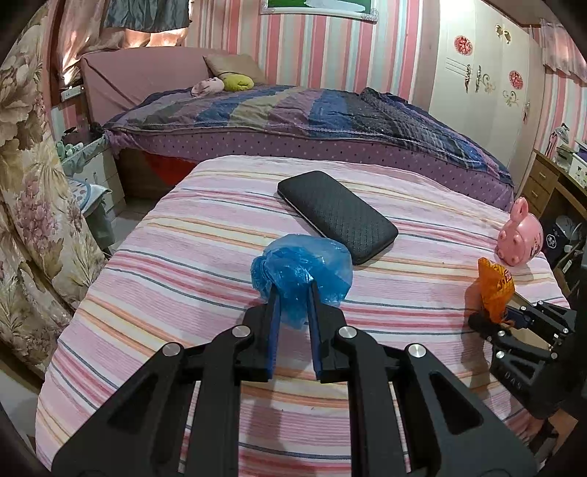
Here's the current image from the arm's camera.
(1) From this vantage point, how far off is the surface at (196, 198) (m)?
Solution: 0.281 metres.
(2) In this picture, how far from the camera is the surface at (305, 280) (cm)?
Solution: 11.2 centimetres.
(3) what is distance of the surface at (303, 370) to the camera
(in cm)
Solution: 13.8 centimetres.
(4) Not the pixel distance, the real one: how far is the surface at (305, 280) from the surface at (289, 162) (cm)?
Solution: 29.1 centimetres.
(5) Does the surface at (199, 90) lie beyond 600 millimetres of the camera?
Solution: Yes.
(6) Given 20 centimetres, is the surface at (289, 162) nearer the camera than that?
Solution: No.
